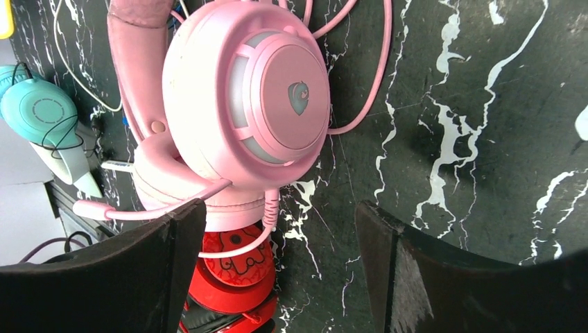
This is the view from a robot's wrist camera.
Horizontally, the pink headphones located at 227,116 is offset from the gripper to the left.
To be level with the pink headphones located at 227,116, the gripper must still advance 1.0 inches.
